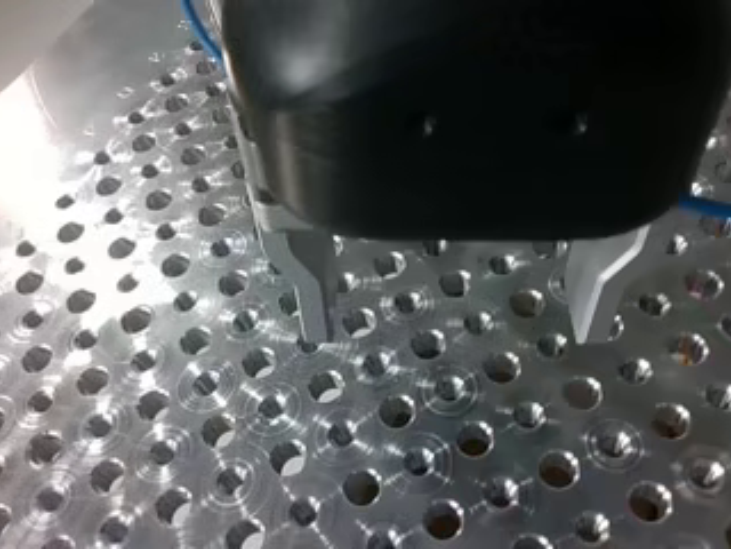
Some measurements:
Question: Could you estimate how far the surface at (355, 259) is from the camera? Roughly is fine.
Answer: approximately 20 centimetres

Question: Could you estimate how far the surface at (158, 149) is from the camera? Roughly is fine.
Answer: approximately 24 centimetres

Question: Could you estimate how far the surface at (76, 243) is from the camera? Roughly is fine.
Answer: approximately 22 centimetres

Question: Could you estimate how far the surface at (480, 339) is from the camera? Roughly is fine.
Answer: approximately 18 centimetres

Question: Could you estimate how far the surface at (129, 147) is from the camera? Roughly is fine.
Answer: approximately 24 centimetres

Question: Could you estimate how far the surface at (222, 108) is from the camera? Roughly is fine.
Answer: approximately 25 centimetres

